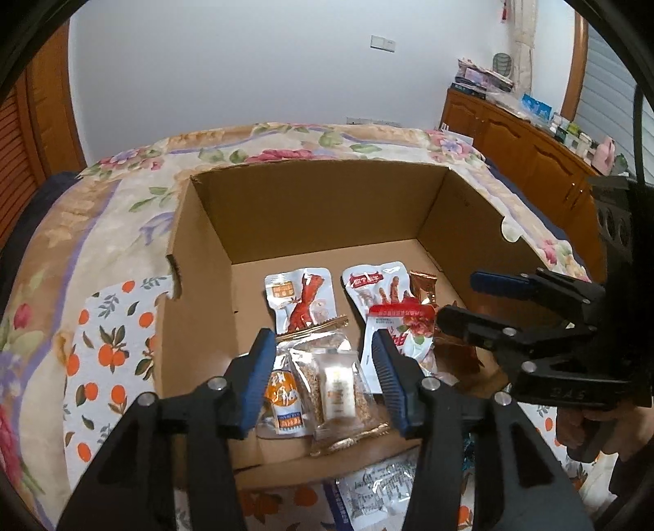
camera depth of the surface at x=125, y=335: 0.210 metres
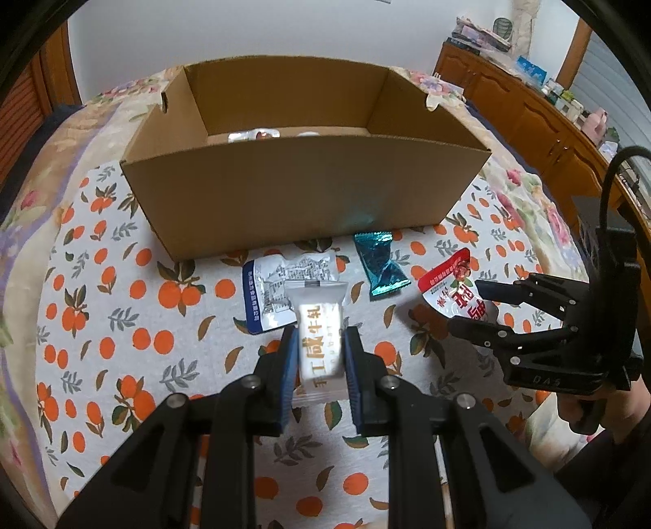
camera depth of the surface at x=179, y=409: 0.057 metres
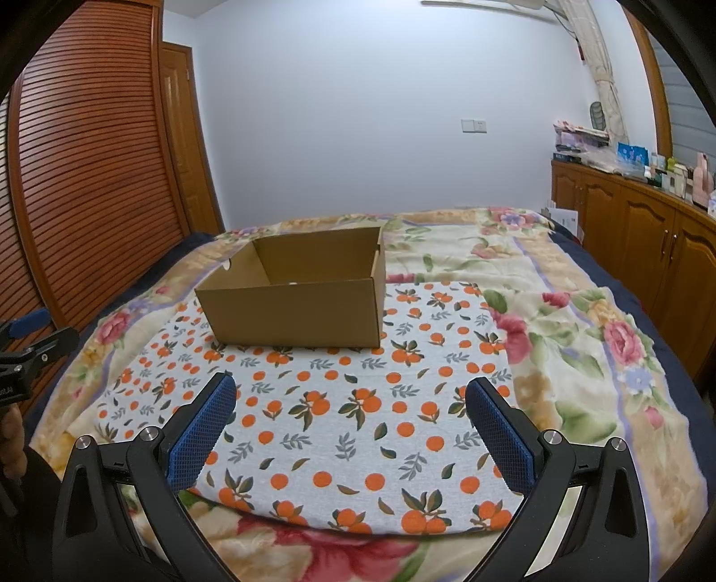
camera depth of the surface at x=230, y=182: 1.904 metres
